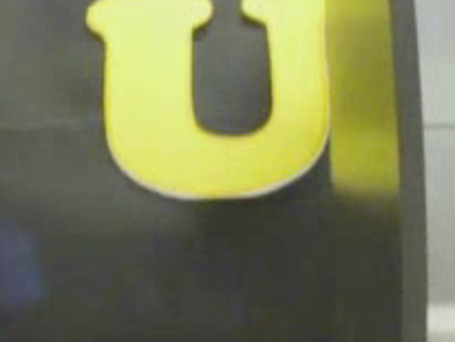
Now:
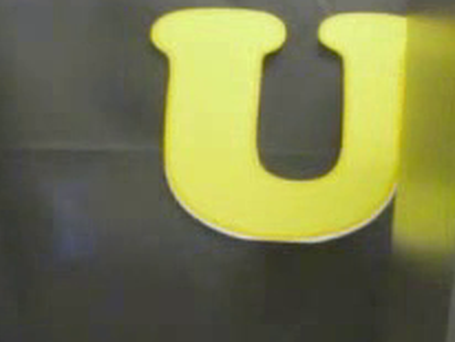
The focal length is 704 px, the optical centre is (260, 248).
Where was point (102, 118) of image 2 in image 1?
[44, 98]
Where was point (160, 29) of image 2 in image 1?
[94, 13]
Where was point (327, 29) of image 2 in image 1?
[250, 1]
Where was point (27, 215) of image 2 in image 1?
out of view
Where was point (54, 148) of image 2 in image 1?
out of view
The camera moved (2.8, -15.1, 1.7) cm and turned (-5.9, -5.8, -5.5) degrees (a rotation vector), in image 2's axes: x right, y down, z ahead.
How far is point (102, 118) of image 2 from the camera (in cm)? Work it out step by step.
Match in image 1: (44, 98)
Lens distortion: too large to triangulate
Estimated depth: about 83.8 cm
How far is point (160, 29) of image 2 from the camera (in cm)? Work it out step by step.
Match in image 1: (94, 13)
Lens distortion: too large to triangulate
Estimated depth: about 82.8 cm
